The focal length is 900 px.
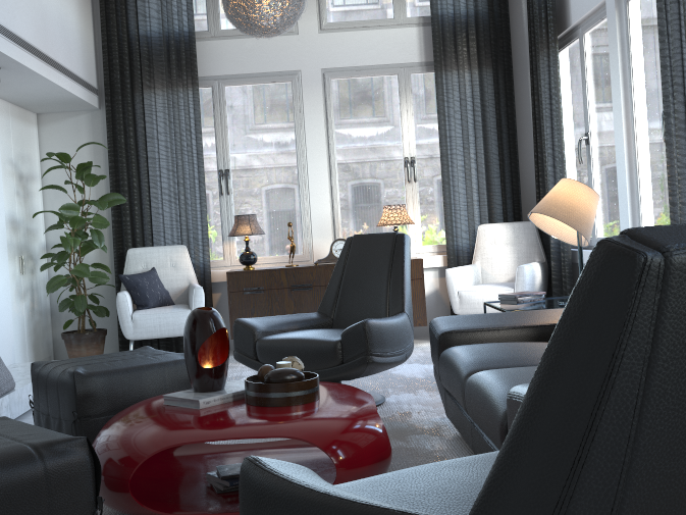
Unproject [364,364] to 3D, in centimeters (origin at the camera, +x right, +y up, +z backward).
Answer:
(9, -47, -394)

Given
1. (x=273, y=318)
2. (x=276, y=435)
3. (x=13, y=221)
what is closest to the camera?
(x=276, y=435)

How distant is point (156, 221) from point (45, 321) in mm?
1112

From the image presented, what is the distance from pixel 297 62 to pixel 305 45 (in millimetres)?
145

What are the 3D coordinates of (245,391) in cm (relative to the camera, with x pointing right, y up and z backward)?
(-32, -43, -294)

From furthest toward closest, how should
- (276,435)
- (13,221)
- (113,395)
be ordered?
(13,221), (113,395), (276,435)

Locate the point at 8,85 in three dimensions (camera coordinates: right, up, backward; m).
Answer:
(-2.08, 1.07, -5.55)

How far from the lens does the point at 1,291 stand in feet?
18.1

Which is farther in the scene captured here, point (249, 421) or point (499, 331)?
point (499, 331)

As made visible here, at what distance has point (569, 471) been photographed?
1137 millimetres

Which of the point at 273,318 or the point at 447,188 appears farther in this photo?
the point at 447,188

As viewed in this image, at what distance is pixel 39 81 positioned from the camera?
5489mm

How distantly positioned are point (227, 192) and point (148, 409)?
3960 mm

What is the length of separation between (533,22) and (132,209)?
3.25m

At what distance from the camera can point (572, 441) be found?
113cm

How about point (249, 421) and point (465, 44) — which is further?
point (465, 44)

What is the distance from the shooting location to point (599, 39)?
220 inches

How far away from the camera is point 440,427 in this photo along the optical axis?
375cm

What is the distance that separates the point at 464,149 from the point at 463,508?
5420mm

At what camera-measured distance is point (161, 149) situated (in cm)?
669

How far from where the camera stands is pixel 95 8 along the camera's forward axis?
679 centimetres

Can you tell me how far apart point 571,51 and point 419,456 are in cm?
383

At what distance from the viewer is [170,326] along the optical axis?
6075mm
